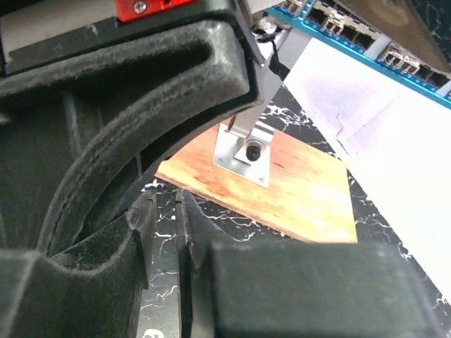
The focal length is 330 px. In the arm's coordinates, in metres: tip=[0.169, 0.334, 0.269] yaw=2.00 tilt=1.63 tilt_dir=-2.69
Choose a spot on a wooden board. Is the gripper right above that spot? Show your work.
Wooden board: pixel (303, 205)
Going straight down, the gripper lands at: (162, 196)
Error right in the picture ≈ 0.306 m
Error up in the picture ≈ 0.221 m, ignoring height (the point only appears below the landing spot because of the viewpoint)
Picture right, in the arm's axes = (cos(yaw), sin(yaw)) = (cos(2.00), sin(2.00)) = (-0.416, 0.909)
Picture up, in the arm's axes = (-sin(yaw), cos(yaw)) = (-0.909, -0.416)
Move = error right × picture right + error up × picture up = 0.306 × (-0.416, 0.909) + 0.221 × (-0.909, -0.416) = (-0.328, 0.186) m
New position = tip + move = (0.169, 0.334) + (-0.328, 0.186) = (-0.159, 0.520) m
Length of the move = √((-0.328)² + 0.186²) = 0.377 m
Lined up (within 0.02 m)? 0.377 ≥ 0.02, so no
